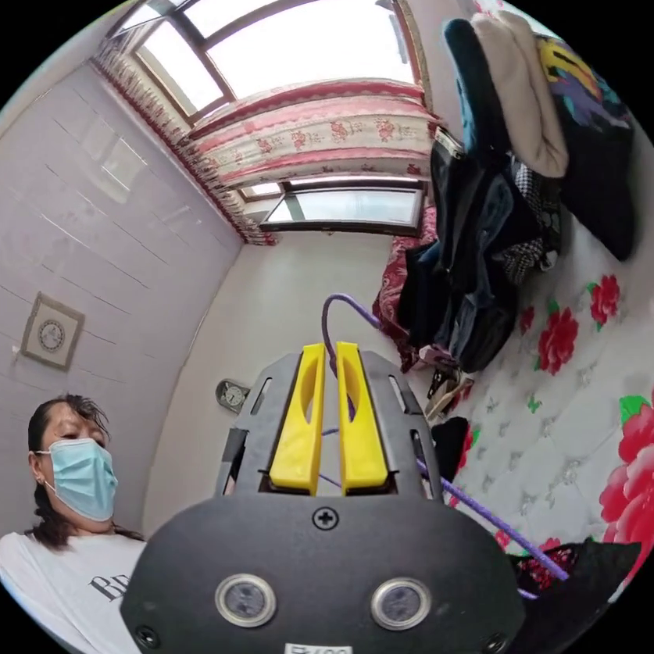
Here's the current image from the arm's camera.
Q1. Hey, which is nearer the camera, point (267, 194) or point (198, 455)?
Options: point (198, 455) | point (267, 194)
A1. point (198, 455)

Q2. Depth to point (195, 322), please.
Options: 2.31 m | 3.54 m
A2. 2.31 m

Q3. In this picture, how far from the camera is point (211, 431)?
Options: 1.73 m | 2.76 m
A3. 1.73 m

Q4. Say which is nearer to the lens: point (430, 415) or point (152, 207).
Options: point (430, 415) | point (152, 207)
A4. point (430, 415)

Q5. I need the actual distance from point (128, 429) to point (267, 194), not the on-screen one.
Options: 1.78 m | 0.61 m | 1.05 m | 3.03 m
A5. 3.03 m

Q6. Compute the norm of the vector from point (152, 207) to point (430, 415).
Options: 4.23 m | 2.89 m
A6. 2.89 m

